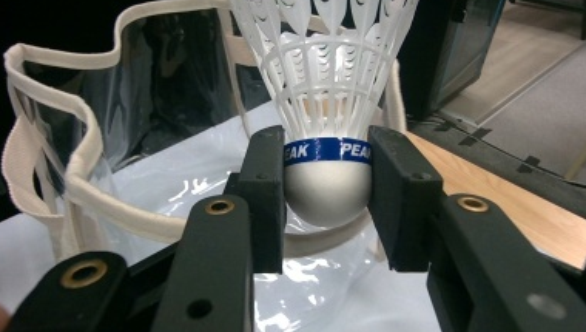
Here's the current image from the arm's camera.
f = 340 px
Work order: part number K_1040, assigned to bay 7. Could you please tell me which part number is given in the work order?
The part number given in the work order is K_1040.
Which one is farther, camera-wise: the point at x=571, y=199 or the shuttlecock seen at x=326, y=93? Answer in JSON.
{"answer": "point at x=571, y=199"}
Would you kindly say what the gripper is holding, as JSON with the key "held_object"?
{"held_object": "shuttlecock"}
Is the point at x=236, y=204 nearer to the point the photo was taken from than the point at x=313, y=308? Answer in JSON.
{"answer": true}
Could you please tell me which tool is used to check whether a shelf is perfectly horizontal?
A spirit level.
Give the depth of the point at x=247, y=206 relative to the camera. Give it in cm. Answer in JSON.
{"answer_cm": 7.4}
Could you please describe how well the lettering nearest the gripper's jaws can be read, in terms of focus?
The lettering is in fairly good focus and is clear enough to read.
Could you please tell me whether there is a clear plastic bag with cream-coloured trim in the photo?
Yes, there is.
Of the point at x=551, y=85 and the point at x=341, y=102, which has the smaller depth? Answer in JSON.
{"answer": "point at x=341, y=102"}
